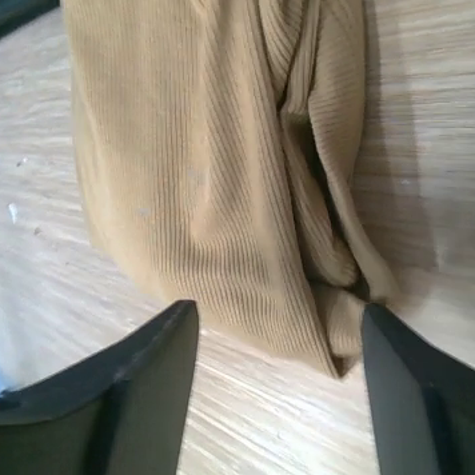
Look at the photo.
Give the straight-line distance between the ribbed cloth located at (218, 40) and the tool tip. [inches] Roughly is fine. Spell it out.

three inches

